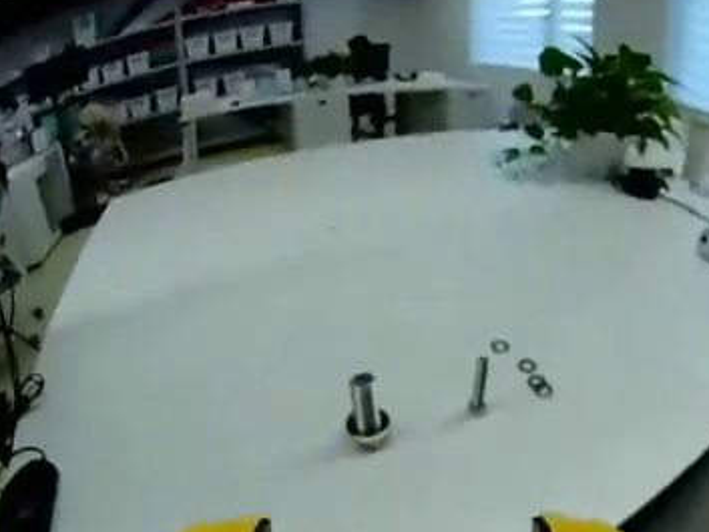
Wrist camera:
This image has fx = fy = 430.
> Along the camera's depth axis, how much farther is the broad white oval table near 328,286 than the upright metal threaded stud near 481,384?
226 mm
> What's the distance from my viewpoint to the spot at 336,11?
4742 mm
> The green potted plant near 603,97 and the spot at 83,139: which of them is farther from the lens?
the spot at 83,139
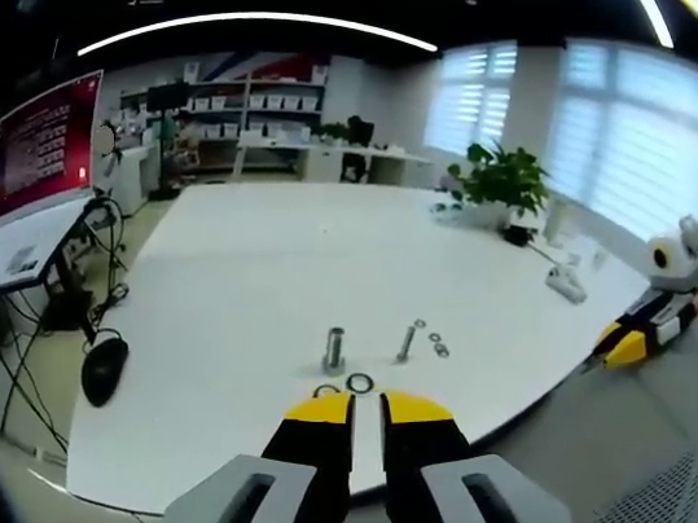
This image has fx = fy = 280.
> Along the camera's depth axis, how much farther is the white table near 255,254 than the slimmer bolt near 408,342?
233 mm
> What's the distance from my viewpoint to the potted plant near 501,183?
887 mm
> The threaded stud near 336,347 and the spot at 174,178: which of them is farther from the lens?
the spot at 174,178
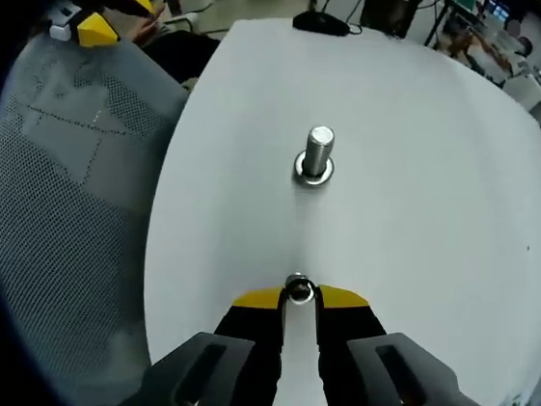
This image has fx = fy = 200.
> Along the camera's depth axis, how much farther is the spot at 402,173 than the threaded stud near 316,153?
48 mm
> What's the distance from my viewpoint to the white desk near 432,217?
177 mm
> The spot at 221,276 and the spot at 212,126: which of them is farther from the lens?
the spot at 212,126
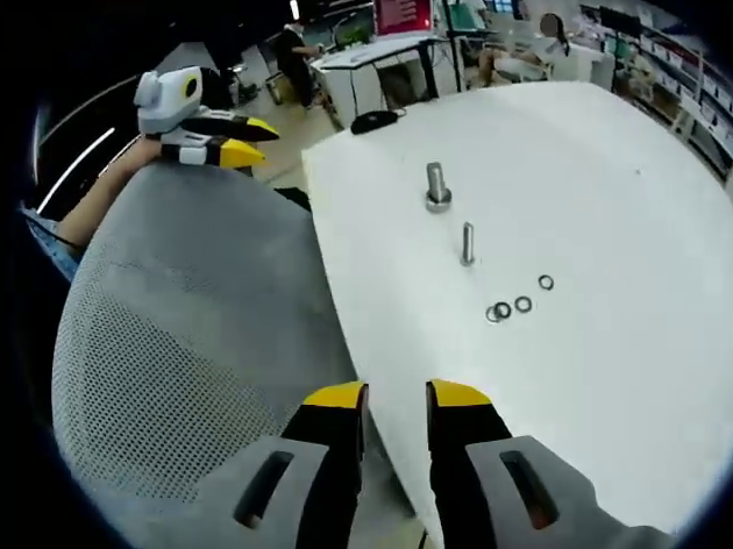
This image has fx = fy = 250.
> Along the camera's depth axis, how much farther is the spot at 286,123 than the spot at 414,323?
3024 mm
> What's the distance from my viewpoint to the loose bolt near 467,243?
228 mm
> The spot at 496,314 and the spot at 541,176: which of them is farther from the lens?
the spot at 541,176
